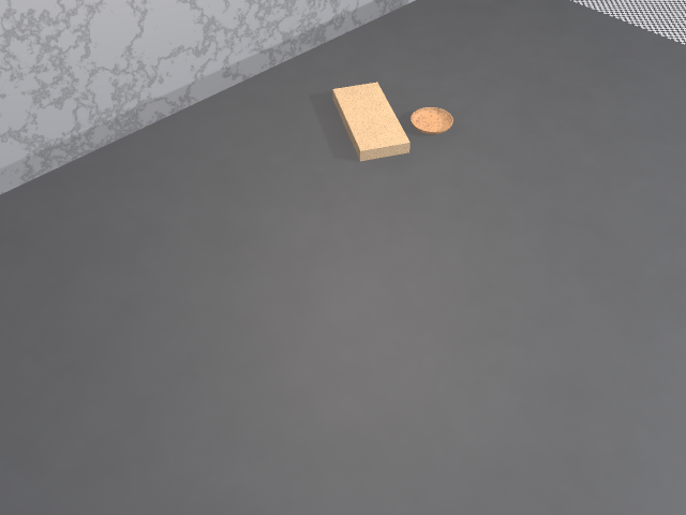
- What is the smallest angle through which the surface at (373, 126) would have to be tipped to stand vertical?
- ~90 degrees
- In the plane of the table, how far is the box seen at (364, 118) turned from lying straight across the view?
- ~75 degrees
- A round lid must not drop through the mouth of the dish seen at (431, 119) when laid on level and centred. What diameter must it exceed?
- ~7cm
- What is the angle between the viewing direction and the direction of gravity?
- ~43 degrees
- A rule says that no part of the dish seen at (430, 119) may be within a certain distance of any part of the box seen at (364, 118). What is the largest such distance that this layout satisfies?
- ~3cm
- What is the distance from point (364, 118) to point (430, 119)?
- ~12cm
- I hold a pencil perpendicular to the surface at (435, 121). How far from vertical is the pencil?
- ~0 degrees
